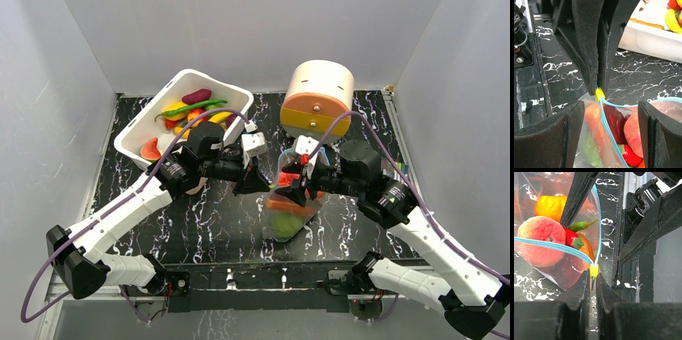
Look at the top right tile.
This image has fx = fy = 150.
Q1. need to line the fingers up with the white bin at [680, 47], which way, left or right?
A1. right

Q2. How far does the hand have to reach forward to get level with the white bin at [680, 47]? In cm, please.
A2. 27.0

